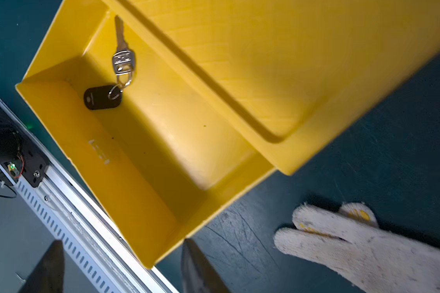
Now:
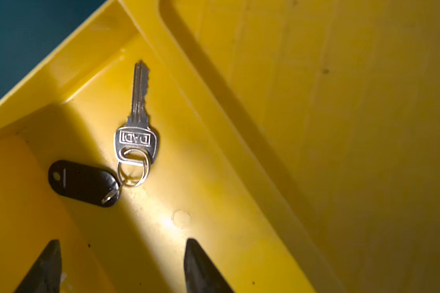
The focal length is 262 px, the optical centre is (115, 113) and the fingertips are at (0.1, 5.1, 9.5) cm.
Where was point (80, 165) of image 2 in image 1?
[98, 87]
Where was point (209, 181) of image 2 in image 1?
[166, 71]
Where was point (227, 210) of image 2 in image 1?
[180, 84]
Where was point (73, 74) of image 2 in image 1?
[83, 34]
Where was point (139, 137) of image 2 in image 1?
[124, 56]
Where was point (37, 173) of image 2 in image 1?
[78, 101]
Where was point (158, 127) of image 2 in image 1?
[133, 48]
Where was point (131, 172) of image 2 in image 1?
[124, 80]
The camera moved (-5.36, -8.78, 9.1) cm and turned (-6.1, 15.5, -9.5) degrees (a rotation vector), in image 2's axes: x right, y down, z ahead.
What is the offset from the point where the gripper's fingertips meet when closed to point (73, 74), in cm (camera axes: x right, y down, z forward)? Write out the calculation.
In image 1: (83, 34)
Lens distortion: small, but non-square pixels can throw off triangulation
Depth by eye ≈ 12.6 cm
Right of the camera ≈ -2.1 cm
Down from the camera ≈ -1.7 cm
From the fingertips = (right, down, depth) - fingertips = (-2.1, -1.7, 12.6) - (0.1, 5.1, 9.5) = (-2.2, -6.8, 3.1) cm
If I closed now, would that point be between the fingertips? no
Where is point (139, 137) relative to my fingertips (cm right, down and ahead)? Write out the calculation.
In image 1: (124, 56)
Lens distortion: small, but non-square pixels can throw off triangulation
Depth by eye ≈ 14.5 cm
Right of the camera = (x - centre x) * depth / focal length = (139 - 115) * 14.5 / 262 = 1.3 cm
Down from the camera = (y - centre y) * depth / focal length = (137 - 113) * 14.5 / 262 = 1.3 cm
From the fingertips = (right, down, depth) - fingertips = (1.3, 1.3, 14.5) - (0.1, 5.1, 9.5) = (1.2, -3.8, 5.0) cm
If I closed now, would that point be between the fingertips? no
